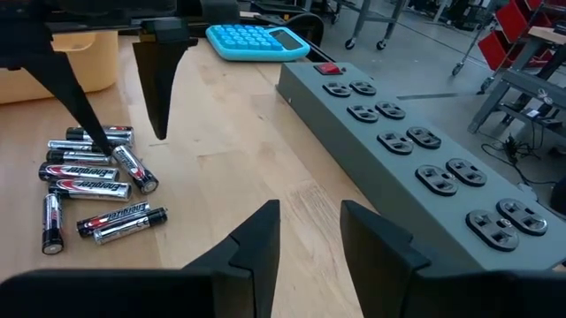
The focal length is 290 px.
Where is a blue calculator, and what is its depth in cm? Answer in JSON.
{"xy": [242, 42], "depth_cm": 42.6}
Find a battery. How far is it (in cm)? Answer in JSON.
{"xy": [140, 221], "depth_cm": 18.9}
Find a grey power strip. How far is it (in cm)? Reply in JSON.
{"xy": [500, 233], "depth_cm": 19.1}
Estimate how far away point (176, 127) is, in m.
0.284
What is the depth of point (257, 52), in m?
0.430
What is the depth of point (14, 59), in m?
0.142
